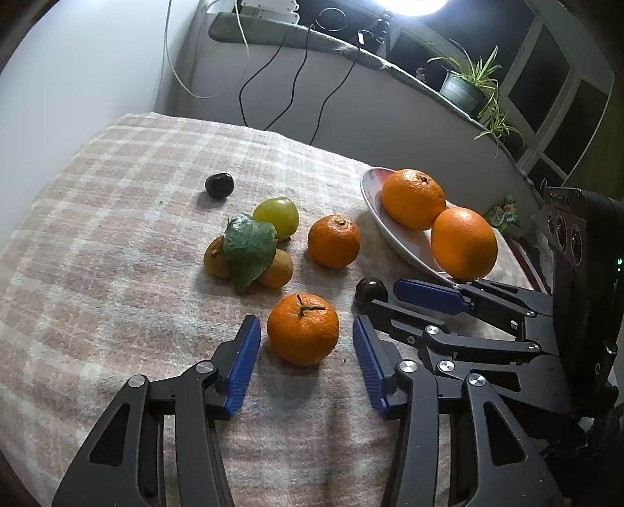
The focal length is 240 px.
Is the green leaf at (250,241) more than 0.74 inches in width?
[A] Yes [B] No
[A] Yes
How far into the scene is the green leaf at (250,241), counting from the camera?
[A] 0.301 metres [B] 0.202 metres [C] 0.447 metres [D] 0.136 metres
[D] 0.136 metres
